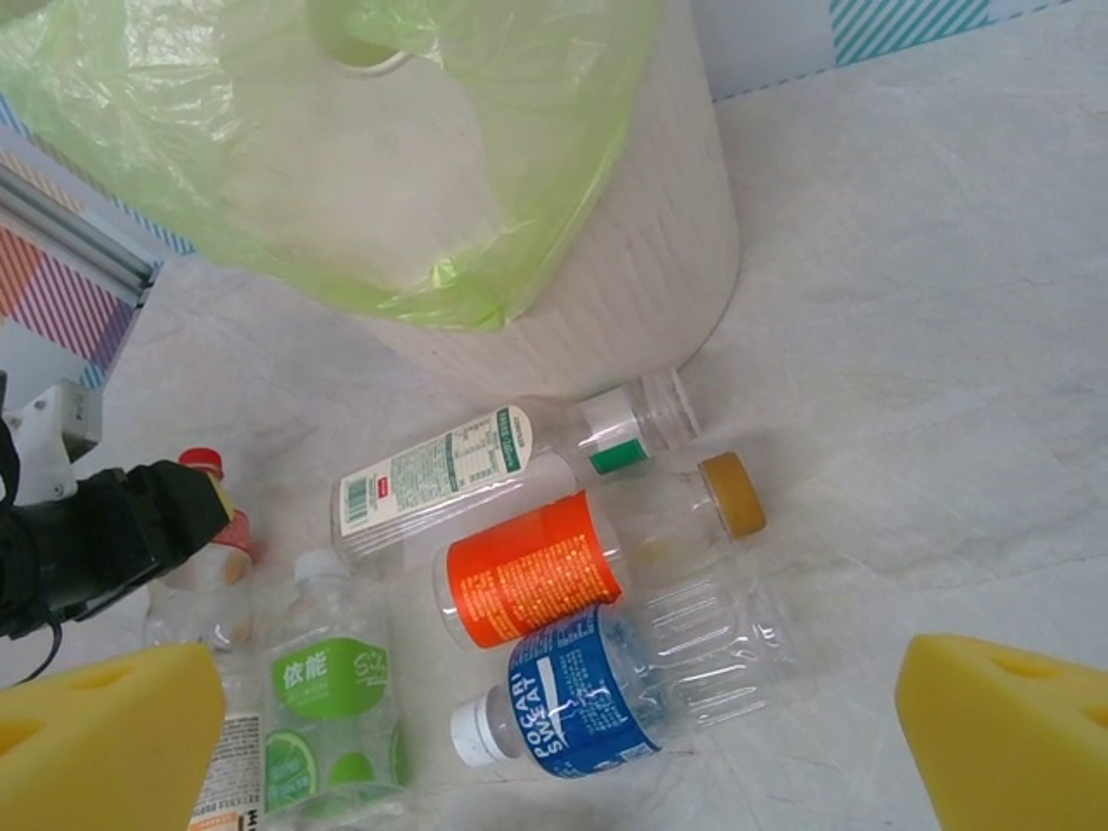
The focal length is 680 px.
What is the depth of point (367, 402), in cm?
50.5
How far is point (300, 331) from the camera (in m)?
0.584
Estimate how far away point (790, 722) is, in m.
0.292
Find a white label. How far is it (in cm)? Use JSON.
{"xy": [487, 450], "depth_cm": 35.1}
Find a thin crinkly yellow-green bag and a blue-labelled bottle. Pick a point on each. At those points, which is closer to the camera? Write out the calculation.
Thin crinkly yellow-green bag: pixel (399, 156), depth ~ 22.0 cm
Blue-labelled bottle: pixel (606, 684), depth ~ 27.4 cm
Compare the depths: 22.0 < 27.4
Answer: thin crinkly yellow-green bag
